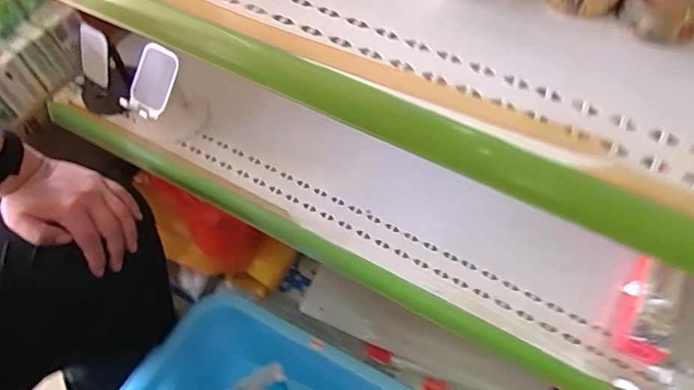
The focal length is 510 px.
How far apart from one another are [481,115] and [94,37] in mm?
539

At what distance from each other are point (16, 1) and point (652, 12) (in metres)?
0.754

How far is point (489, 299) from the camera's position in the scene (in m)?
0.560

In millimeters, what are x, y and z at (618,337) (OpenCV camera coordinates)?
(278, 146, 527)

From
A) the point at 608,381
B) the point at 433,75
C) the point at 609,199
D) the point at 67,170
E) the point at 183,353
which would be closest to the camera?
the point at 609,199

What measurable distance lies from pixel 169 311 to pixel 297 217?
300 millimetres

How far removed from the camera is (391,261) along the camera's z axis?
58.6 centimetres

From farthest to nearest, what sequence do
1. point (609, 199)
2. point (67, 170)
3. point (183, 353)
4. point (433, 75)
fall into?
point (183, 353), point (67, 170), point (433, 75), point (609, 199)

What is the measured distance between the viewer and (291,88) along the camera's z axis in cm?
37.7

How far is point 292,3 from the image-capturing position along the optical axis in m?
0.403

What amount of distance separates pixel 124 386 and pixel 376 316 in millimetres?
373

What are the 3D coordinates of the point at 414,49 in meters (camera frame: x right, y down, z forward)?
(0.049, -0.105, 0.372)

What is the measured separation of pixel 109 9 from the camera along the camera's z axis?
425 mm

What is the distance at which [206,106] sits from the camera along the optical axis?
723 mm

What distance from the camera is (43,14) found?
0.699 meters

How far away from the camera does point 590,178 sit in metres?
0.313

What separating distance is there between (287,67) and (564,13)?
218 millimetres

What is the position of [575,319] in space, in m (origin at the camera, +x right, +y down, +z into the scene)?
(0.242, 0.132, 0.545)

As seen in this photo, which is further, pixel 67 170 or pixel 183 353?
pixel 183 353

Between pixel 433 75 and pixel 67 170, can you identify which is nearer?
pixel 433 75

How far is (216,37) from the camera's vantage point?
399 mm

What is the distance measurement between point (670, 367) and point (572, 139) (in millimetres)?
330
